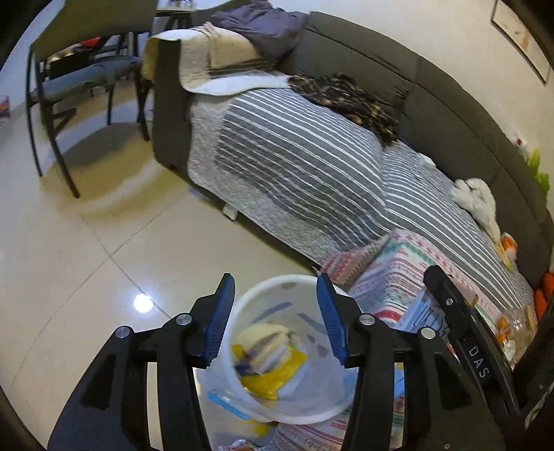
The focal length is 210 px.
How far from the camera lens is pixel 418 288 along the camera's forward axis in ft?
1.00

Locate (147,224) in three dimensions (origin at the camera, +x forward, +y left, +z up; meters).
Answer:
(0.578, 0.404, 0.007)

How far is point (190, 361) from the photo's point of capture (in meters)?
0.06

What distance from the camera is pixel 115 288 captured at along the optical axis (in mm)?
434

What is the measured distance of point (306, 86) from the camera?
625 millimetres

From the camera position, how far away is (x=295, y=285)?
277mm

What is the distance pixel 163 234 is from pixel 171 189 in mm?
193

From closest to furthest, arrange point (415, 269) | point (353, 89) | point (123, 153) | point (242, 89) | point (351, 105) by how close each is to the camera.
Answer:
point (415, 269)
point (242, 89)
point (351, 105)
point (353, 89)
point (123, 153)

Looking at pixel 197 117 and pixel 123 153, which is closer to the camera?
pixel 197 117

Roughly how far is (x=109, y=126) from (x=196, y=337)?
4.327ft

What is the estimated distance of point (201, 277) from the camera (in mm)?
543

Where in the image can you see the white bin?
(298, 402)

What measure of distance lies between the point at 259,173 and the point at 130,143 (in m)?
0.75

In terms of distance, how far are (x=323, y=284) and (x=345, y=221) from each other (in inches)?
15.40

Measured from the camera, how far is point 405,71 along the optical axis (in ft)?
1.99

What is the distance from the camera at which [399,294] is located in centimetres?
29.1

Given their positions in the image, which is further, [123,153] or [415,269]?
[123,153]

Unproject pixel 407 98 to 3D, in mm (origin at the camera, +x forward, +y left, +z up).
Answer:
(653, -545, 536)
